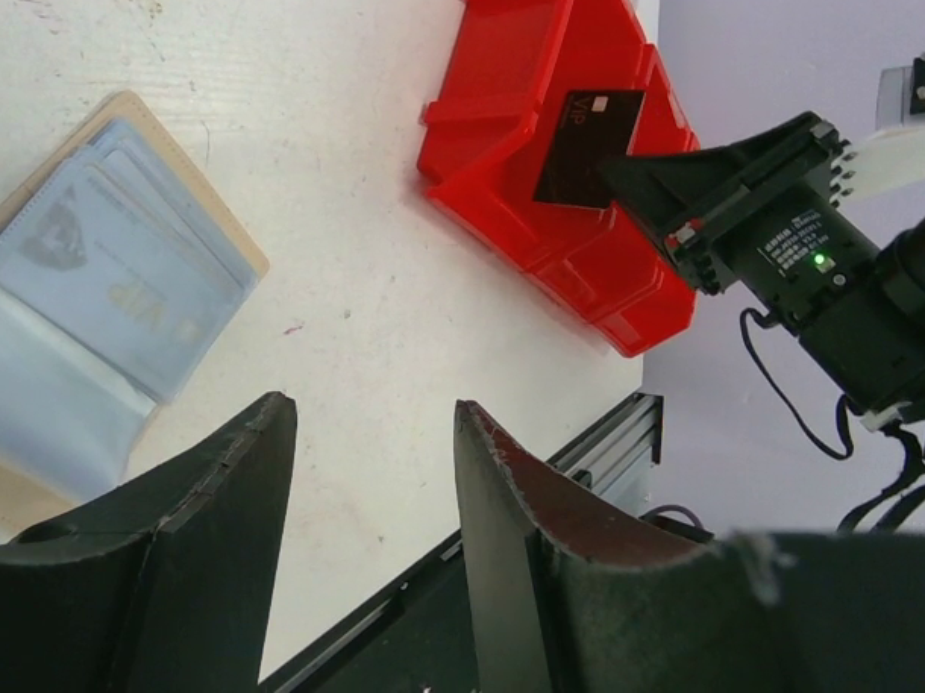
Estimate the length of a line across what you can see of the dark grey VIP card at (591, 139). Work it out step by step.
Real span ≈ 7.9 cm
Edges: (570, 205), (607, 91)
Apparent span = √((607 − 570)² + (205 − 91)²) = 120 px
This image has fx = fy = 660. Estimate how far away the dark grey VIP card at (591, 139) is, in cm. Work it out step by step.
Distance = focal length × real span ÷ apparent span = 660 × 7.9 ÷ 120 = 43.5 cm
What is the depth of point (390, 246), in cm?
40.0
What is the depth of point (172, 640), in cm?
7.2
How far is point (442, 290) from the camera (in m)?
0.447
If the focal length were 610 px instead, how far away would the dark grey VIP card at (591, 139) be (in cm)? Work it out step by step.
Distance = focal length × real span ÷ apparent span = 610 × 7.9 ÷ 120 = 40.2 cm
